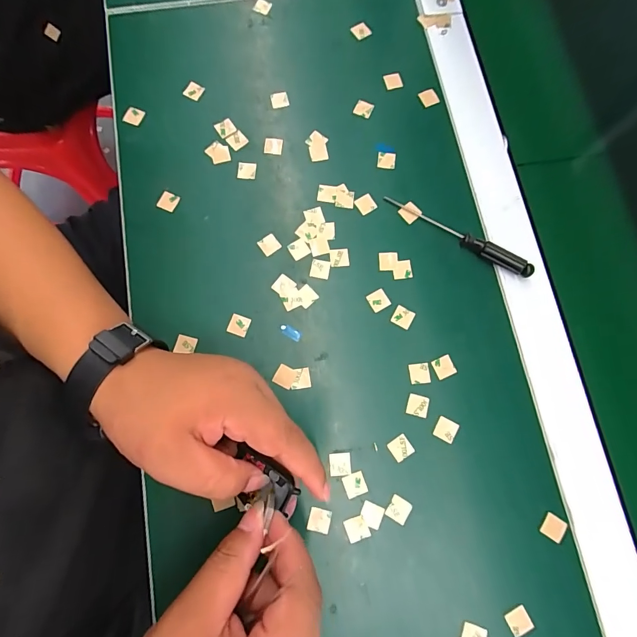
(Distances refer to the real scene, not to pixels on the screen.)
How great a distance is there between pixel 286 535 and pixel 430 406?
141mm

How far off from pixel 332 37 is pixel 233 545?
1.398 feet

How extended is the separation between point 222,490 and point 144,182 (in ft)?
0.845

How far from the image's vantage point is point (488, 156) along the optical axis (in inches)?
18.93

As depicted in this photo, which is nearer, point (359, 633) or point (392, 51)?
point (359, 633)

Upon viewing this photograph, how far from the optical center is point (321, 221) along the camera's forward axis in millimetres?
321

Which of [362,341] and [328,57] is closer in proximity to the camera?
[362,341]

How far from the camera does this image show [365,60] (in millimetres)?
360

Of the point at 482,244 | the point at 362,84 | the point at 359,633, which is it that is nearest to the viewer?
the point at 359,633

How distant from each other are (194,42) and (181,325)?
0.902 feet

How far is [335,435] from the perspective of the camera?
0.933 feet

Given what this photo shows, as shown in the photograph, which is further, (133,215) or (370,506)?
(133,215)

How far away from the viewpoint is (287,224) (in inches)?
12.58

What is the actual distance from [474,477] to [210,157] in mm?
338

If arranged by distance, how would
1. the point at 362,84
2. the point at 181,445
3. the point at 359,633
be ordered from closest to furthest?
the point at 181,445
the point at 359,633
the point at 362,84

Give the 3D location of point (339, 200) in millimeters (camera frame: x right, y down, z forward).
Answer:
(18, -101, 326)

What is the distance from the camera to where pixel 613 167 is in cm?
71.7

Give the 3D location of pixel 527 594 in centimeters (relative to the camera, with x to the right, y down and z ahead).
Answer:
(14.5, 19.2, 26.4)

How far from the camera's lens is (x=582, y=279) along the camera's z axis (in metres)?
0.821

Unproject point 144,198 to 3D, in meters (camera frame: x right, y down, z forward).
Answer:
(-0.146, -0.101, 0.319)

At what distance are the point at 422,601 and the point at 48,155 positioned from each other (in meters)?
0.873

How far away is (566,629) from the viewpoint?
25.9cm

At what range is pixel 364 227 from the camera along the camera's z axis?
32.1 cm
